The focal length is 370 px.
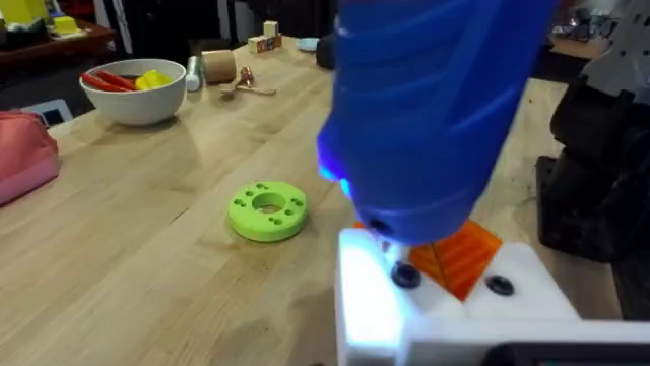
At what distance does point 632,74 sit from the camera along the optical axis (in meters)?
0.330

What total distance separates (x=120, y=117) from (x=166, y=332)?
0.373 metres

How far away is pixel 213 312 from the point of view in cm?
32.3

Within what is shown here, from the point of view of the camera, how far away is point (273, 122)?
0.618 meters

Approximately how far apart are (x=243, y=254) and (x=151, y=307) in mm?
94

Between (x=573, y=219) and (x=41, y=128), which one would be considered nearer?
(x=573, y=219)

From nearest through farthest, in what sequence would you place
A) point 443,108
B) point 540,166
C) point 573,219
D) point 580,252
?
point 443,108, point 580,252, point 573,219, point 540,166

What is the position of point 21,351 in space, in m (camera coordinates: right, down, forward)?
(-0.234, 0.128, 0.289)

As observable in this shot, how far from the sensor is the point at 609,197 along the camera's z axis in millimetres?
404

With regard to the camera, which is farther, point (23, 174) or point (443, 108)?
point (23, 174)

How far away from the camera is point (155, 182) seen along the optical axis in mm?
472

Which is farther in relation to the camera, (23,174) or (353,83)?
(23,174)

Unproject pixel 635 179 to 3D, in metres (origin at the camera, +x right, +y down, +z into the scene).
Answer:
(0.314, -0.007, 0.371)

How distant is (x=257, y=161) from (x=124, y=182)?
171mm

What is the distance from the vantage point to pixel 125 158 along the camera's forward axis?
51.5 cm

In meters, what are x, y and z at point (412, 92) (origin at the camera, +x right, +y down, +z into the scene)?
(0.019, -0.020, 0.078)

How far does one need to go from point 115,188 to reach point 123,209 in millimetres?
48

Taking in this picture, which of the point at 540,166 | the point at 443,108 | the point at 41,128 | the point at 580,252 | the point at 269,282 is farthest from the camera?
the point at 540,166

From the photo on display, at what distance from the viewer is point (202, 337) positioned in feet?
0.997

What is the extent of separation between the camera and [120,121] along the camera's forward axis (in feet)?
1.844

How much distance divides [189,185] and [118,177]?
0.095 metres

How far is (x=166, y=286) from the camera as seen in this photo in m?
0.344
